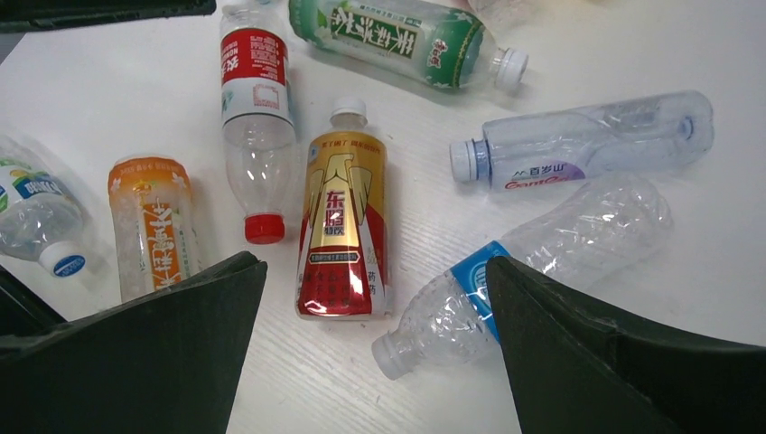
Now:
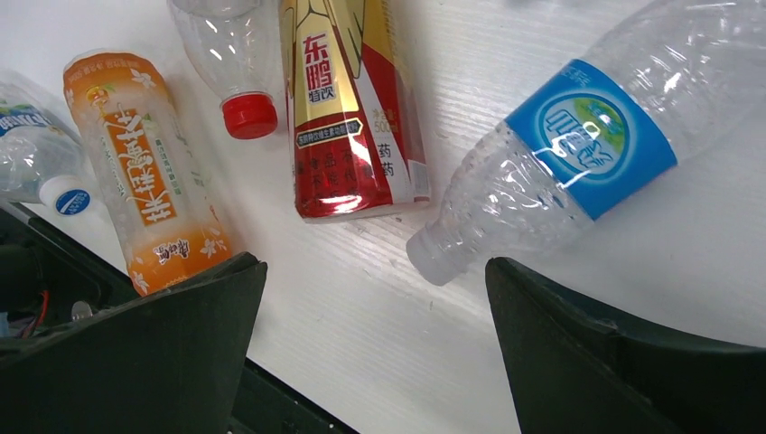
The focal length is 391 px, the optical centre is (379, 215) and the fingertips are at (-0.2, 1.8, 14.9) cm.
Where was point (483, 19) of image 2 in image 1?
[441, 197]
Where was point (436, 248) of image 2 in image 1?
[394, 350]
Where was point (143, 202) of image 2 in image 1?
[159, 279]
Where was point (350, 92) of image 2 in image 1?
[355, 233]
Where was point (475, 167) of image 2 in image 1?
[425, 296]
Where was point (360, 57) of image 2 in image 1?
[364, 212]
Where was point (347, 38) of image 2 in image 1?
[358, 198]
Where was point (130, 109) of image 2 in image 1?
[165, 203]
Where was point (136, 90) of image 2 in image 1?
[172, 189]
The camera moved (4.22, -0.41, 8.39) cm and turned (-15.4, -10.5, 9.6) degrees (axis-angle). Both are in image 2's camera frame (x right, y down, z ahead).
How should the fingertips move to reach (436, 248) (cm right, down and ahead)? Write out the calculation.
Same point in image 1: (394, 350)
Lens distortion: small
With the camera's turn undone = (394, 350) rotated by (15.4, 10.5, -9.6) degrees = (478, 232)
Shift in x = 478 − 436 = 42 px
Pixels from centre = 478 − 379 = 99 px
Depth = (focal length × move right − pixels from centre × move ahead) ÷ shift = (391 × 4.22 − 99 × 8.39) ÷ 42 = (1650.02 − 830.61) ÷ 42 = 819.41 ÷ 42 = 19.5 cm
Right of the camera = (x − centre x) × depth ÷ focal length = (436 − 379) × 19.5 ÷ 391 = 2.8 cm
Down from the camera = (y − centre y) × depth ÷ focal length = (248 − 215) × 19.5 ÷ 391 = 1.6 cm
From the fingertips = (right, down, depth) − fingertips = (2.8, 1.6, 19.5) − (-0.2, 1.8, 14.9) = (3.0, -0.2, 4.6) cm
Is that point where the fingertips would close? no
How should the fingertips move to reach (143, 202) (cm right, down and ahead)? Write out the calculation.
Same point in image 1: (159, 279)
Lens distortion: small
With the camera's turn undone = (159, 279) rotated by (15.4, 10.5, -9.6) degrees = (252, 199)
Shift in x = 252 − 143 = 109 px
Pixels from centre = 252 − 379 = -127 px
Depth = (focal length × move right − pixels from centre × move ahead) ÷ shift = (391 × 4.22 − (-127) × 8.39) ÷ 109 = (1650.02 − (-1065.53)) ÷ 109 = 2715.55 ÷ 109 = 24.9 cm
Right of the camera ≈ -15.2 cm
Down from the camera ≈ -0.9 cm
From the fingertips = (right, down, depth) − fingertips = (-15.2, -0.9, 24.9) − (-0.2, 1.8, 14.9) = (-15.0, -2.7, 10.0) cm
Is that point where the fingertips would close? no
